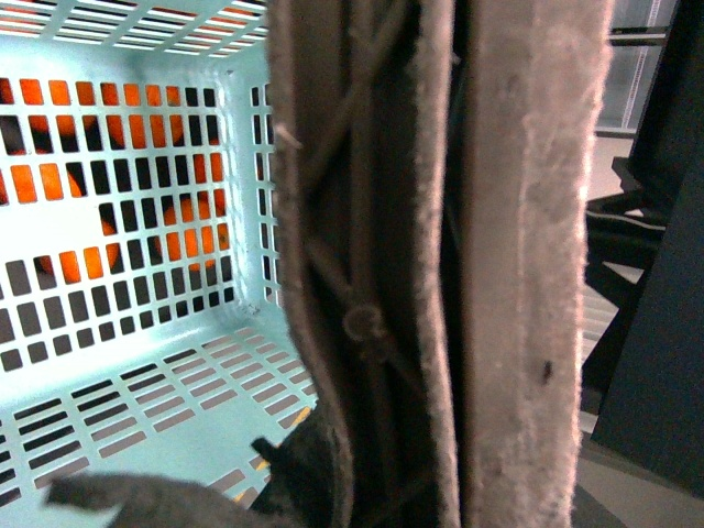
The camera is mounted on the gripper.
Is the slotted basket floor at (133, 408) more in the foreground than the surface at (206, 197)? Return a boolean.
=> true
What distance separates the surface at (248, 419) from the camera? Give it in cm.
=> around 26.3 centimetres
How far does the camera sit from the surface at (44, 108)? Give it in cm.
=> around 24.8 centimetres
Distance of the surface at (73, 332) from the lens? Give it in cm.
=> around 28.9 centimetres
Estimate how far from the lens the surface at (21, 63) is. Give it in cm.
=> around 23.4 centimetres
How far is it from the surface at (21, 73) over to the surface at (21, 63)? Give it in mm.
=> around 5 millimetres
